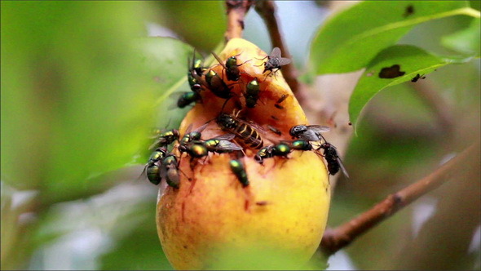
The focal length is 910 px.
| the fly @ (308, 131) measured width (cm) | 0.4 |
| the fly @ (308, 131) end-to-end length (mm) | 12 |
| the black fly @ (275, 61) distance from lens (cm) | 26.2 |
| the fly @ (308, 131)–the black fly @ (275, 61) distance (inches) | 0.9 |
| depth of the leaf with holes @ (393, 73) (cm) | 28.4 |
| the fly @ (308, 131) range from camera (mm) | 255 |
